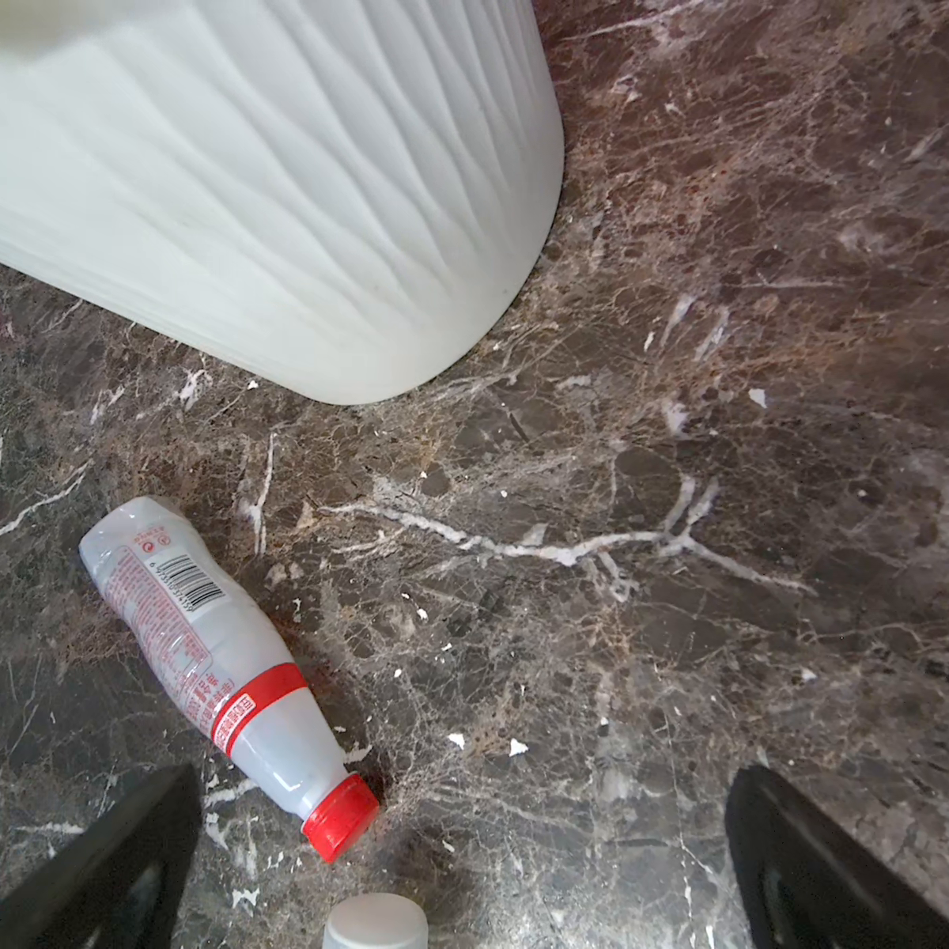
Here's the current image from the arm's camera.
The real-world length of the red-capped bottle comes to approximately 20.0 centimetres.
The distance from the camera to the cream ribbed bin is 15.4 centimetres.
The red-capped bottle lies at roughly 24.3 centimetres from the camera.
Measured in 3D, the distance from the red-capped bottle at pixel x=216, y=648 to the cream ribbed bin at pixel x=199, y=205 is 17.4 centimetres.
